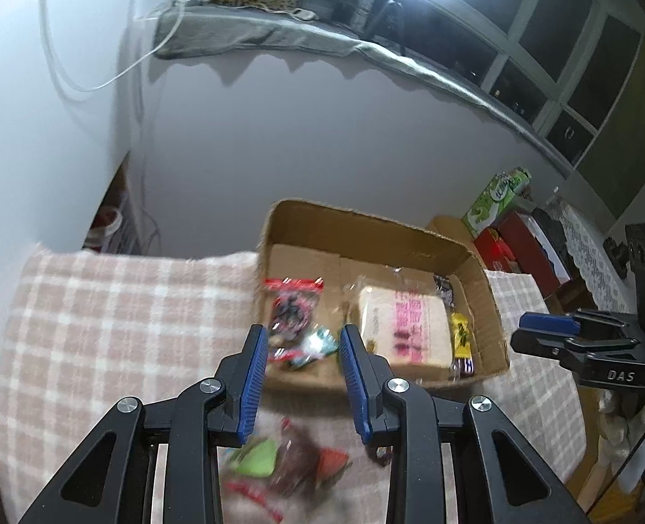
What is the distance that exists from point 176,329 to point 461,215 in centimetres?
103.4

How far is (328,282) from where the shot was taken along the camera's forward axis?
0.295 metres

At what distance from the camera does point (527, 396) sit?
0.951ft

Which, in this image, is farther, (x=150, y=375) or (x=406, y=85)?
(x=406, y=85)

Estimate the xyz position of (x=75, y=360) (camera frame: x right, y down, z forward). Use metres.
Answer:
(-0.211, 0.086, 0.160)

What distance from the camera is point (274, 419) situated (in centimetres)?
20.1

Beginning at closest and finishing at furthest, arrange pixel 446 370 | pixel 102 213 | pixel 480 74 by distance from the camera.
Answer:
pixel 446 370, pixel 102 213, pixel 480 74

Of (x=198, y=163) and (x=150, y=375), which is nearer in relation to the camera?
(x=150, y=375)

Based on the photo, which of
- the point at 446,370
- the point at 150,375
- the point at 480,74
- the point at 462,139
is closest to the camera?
the point at 150,375

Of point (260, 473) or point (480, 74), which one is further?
point (480, 74)

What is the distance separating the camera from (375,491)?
7.12 inches

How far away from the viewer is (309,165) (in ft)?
2.254

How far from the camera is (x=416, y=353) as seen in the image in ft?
0.776

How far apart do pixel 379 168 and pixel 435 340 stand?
589 millimetres

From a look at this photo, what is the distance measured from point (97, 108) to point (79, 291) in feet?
1.123

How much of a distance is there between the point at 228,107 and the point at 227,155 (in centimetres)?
12.7

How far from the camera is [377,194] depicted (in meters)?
0.818

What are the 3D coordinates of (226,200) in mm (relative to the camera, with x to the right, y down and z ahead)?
(-259, -168, 722)

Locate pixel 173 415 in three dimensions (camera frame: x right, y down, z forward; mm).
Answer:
(-40, 42, 60)

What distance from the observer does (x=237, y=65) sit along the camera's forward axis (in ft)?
1.450

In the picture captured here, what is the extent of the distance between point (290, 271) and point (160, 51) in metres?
0.498

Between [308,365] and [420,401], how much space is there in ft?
0.568

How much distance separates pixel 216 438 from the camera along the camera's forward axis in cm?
6.3
